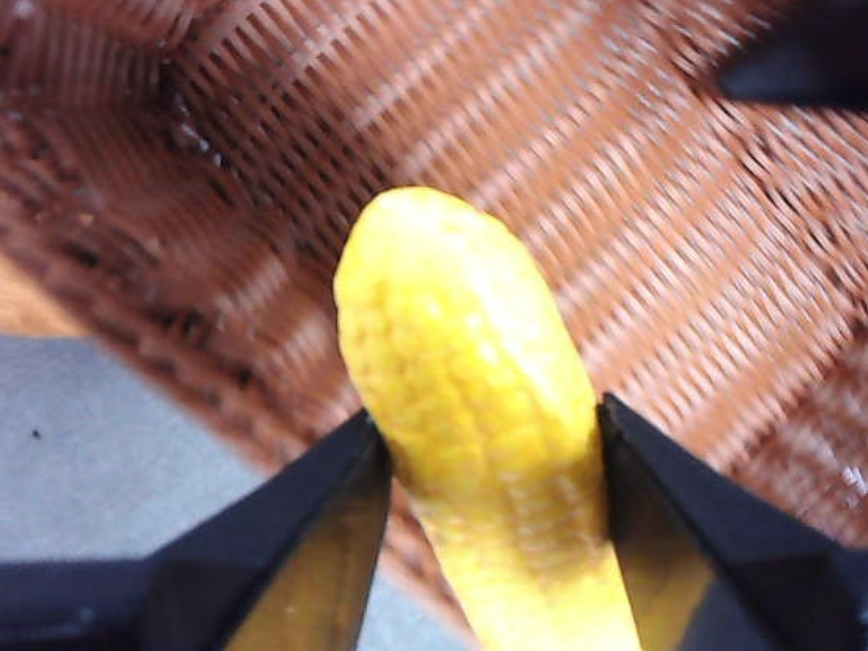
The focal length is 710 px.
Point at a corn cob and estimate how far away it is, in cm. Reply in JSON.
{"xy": [470, 416], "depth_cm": 12.6}
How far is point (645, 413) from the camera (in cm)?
26.2
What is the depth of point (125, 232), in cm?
22.0
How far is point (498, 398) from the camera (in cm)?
12.5
